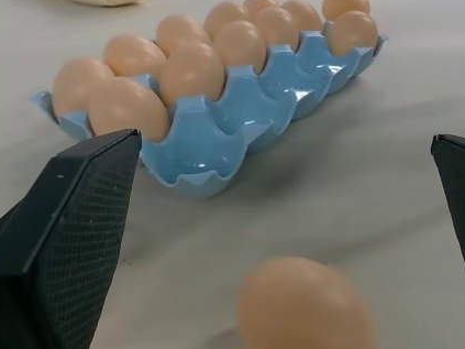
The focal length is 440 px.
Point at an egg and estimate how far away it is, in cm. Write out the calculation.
Location: (305, 320)
Endpoints: (237, 319), (372, 319)
Apparent span = 372 - 237 = 135 px
True span ~ 4.3 cm
Depth = focal length * true span / apparent span = 440 * 4.3 / 135 = 14.0 cm
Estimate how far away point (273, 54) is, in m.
0.294
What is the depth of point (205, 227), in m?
0.209
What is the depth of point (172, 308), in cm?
16.9
